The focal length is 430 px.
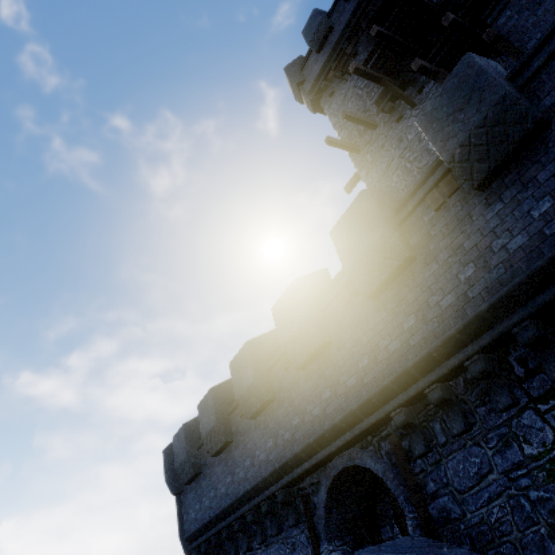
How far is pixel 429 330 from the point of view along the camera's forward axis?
7490 millimetres

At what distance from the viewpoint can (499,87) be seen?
238 inches

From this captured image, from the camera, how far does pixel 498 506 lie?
6.70 metres

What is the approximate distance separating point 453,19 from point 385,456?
36.0ft

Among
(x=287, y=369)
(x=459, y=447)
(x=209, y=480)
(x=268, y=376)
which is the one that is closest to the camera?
(x=459, y=447)

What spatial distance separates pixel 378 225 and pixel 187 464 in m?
12.2

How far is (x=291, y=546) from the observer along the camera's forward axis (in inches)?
449

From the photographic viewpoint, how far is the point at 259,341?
12802 mm

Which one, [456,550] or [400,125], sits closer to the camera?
[456,550]

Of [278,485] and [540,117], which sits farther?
[278,485]

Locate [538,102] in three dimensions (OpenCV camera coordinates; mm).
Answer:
(3859, -2586, 6061)

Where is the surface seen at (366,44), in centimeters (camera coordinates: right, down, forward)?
(387, -1000, 1774)

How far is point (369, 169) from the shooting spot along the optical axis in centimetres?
1695

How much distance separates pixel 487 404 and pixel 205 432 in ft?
32.6

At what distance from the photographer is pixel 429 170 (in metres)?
7.79

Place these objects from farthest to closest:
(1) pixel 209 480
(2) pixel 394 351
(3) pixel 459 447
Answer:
(1) pixel 209 480 → (2) pixel 394 351 → (3) pixel 459 447

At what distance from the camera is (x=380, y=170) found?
16.4 metres

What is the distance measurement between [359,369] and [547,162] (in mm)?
5146

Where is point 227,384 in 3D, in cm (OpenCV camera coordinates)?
(-167, 360, 1494)

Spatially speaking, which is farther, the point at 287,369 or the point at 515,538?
the point at 287,369

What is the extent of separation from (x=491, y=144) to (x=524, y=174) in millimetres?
669

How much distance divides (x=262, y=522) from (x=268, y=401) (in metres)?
3.77

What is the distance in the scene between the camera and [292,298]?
10543mm
